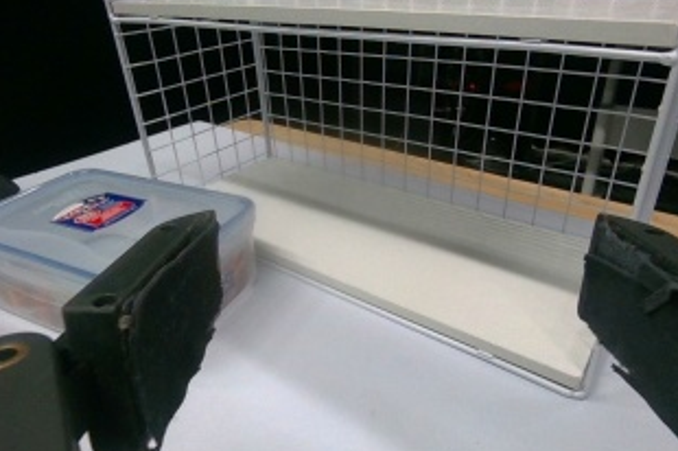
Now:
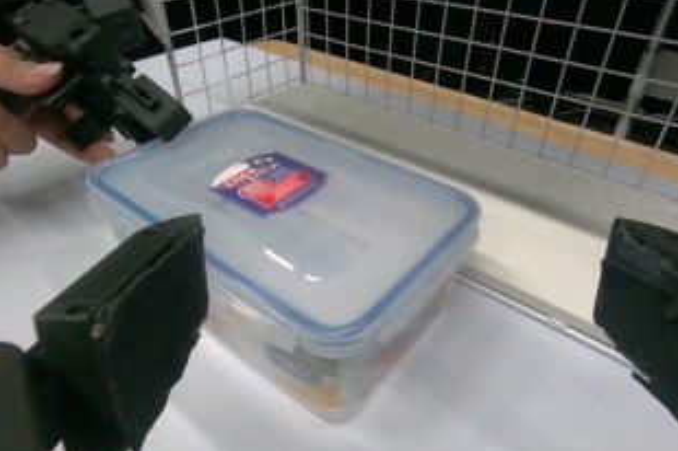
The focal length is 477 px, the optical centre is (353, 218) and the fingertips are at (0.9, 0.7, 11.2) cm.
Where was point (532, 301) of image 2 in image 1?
[460, 335]
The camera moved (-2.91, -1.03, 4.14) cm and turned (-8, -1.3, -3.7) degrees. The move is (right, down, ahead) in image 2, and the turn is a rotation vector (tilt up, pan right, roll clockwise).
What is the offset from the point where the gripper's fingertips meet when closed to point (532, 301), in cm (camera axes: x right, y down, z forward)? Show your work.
In image 1: (460, 335)
Lens distortion: small
With the camera's turn undone = (460, 335) rotated by (8, 1.3, 3.7) degrees = (463, 274)
Disparity in x = 463 - 532 = -69 px
Pixels from centre = 463 - 353 = 110 px
Depth = (focal length * move right - pixels from centre * move ahead) / disparity = (477 * (-2.91) - 110 * 4.14) / (-69) = (-1388.07 - 455.4) / (-69) = -1843.47 / (-69) = 26.7 cm
Right of the camera = (x - centre x) * depth / focal length = (532 - 353) * 26.7 / 477 = 10.0 cm
Down from the camera = (y - centre y) * depth / focal length = (301 - 218) * 26.7 / 477 = 4.6 cm
From the fingertips = (right, down, depth) - fingertips = (10.0, 4.6, 26.7) - (0.9, 0.7, 11.2) = (9.1, 3.9, 15.5) cm
Between the fingers? no
